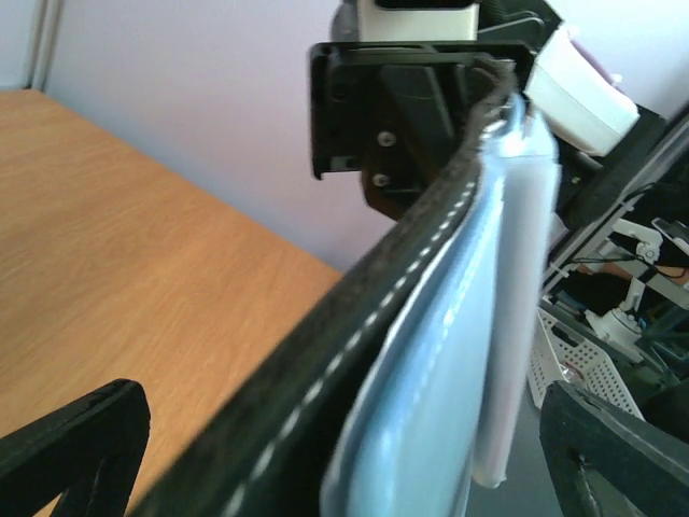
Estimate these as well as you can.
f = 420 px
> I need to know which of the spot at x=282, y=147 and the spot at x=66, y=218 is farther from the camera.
The spot at x=282, y=147
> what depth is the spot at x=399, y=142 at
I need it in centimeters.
Around 17.5 cm
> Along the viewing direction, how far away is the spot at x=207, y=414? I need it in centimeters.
Around 43.9 cm
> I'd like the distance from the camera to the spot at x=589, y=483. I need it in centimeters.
Around 8.0 cm
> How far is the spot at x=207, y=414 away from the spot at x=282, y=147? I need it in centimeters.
Around 49.7 cm
